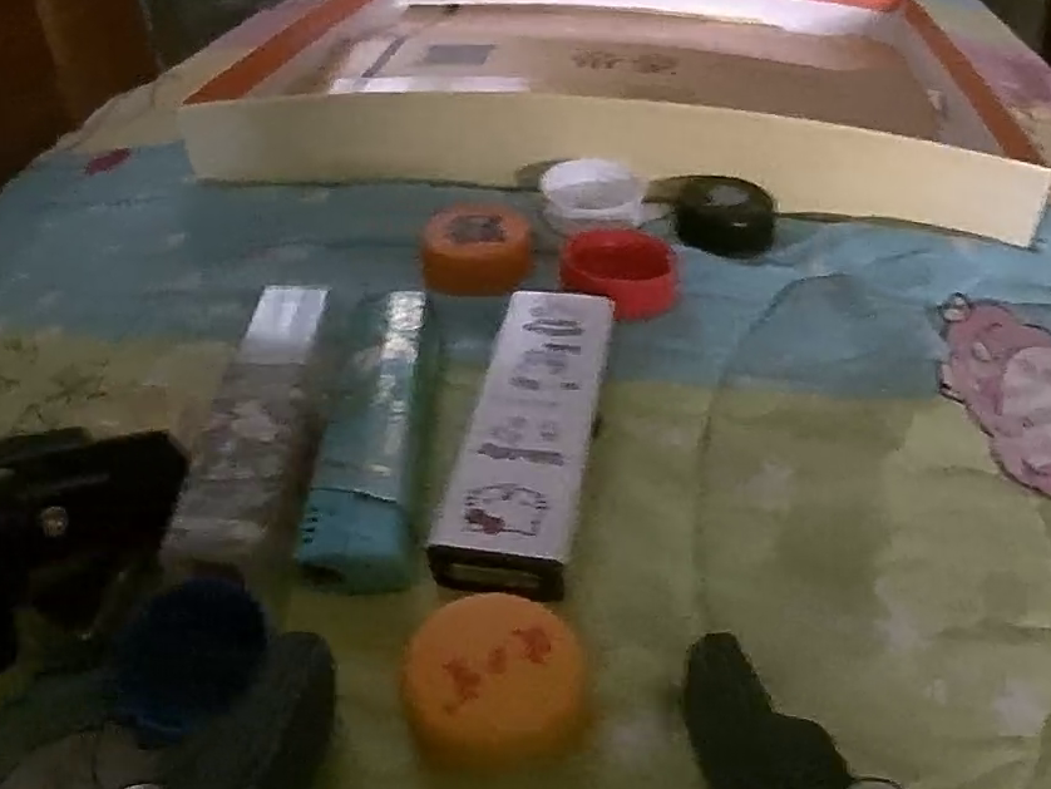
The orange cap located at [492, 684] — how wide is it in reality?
2.9 cm
